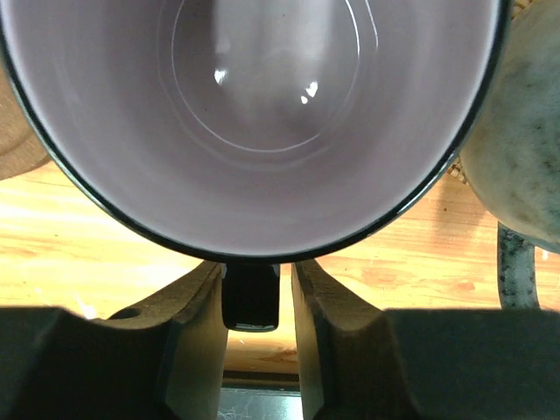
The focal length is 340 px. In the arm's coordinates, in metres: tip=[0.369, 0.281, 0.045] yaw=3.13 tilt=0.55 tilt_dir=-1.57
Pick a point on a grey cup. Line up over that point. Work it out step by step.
Grey cup: at (516, 149)
Where the gripper would land: (262, 252)
Gap right in the image ~ 0.075 m
Gap up in the image ~ 0.051 m
Image right, in the arm's axes = (cos(yaw), sin(yaw)) = (cos(3.13), sin(3.13)) = (-1.000, 0.012)
Image up, in the arm's axes = (-sin(yaw), cos(yaw)) = (-0.012, -1.000)
Move = gap right * image right + gap up * image up = 0.075 * (-1.000, 0.012) + 0.051 * (-0.012, -1.000) = (-0.076, -0.050) m
New position = tip + move = (0.369, 0.281) + (-0.076, -0.050) = (0.293, 0.231) m
Distance to move = sqrt((-0.076)**2 + (-0.050)**2) = 0.091 m
Lined up to begin with (within 0.02 m)? 0.091 >= 0.02, so no
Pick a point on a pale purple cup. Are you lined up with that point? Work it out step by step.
Pale purple cup: at (262, 105)
Where the gripper would land: (262, 252)
Gap right in the image ~ 0.000 m
Gap up in the image ~ 0.062 m
Image right, in the arm's axes = (cos(yaw), sin(yaw)) = (cos(3.13), sin(3.13)) = (-1.000, 0.012)
Image up, in the arm's axes = (-sin(yaw), cos(yaw)) = (-0.012, -1.000)
Move = gap right * image right + gap up * image up = 0.000 * (-1.000, 0.012) + 0.062 * (-0.012, -1.000) = (-0.001, -0.062) m
New position = tip + move = (0.369, 0.281) + (-0.001, -0.062) = (0.368, 0.219) m
Distance to move = sqrt((-0.001)**2 + (-0.062)**2) = 0.062 m
Lined up (within 0.02 m)? 0.062 >= 0.02, so no
